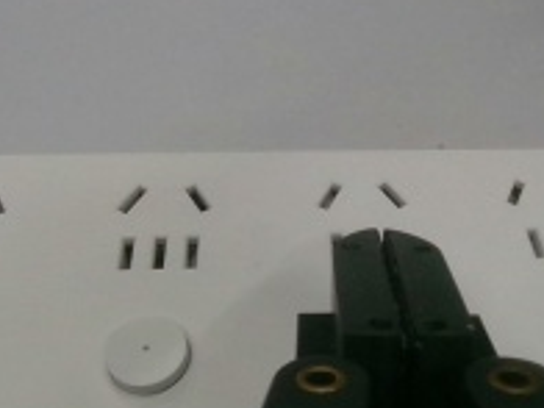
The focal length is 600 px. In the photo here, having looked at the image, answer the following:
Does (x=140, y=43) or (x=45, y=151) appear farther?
(x=140, y=43)

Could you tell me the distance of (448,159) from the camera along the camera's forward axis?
0.138 m

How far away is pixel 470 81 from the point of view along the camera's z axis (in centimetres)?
20.4

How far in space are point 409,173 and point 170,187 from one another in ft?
0.172

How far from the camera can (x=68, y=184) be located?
13.2 cm

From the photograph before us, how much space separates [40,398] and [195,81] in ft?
0.411

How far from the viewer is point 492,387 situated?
0.220 ft

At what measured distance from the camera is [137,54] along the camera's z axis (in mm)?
213

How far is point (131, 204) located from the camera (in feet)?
0.428

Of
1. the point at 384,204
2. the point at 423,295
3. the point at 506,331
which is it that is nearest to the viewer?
the point at 423,295

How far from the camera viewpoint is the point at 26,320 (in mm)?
111

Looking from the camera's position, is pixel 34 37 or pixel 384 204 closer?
pixel 384 204

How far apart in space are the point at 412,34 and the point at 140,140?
4.19 inches

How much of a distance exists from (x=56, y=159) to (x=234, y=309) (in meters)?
0.055

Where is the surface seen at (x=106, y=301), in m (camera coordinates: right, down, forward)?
(-0.030, 0.018, 0.113)

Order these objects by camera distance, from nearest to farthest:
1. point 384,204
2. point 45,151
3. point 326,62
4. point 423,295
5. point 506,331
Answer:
1. point 423,295
2. point 506,331
3. point 384,204
4. point 45,151
5. point 326,62

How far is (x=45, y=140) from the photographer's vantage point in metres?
0.185

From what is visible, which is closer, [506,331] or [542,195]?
[506,331]

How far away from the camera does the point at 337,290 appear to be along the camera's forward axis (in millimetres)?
86

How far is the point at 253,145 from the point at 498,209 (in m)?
0.080

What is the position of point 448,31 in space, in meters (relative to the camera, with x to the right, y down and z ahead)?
(0.065, -0.063, 0.223)

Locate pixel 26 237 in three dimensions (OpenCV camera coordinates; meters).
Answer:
(-0.048, 0.007, 0.123)

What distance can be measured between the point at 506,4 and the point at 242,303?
185 millimetres
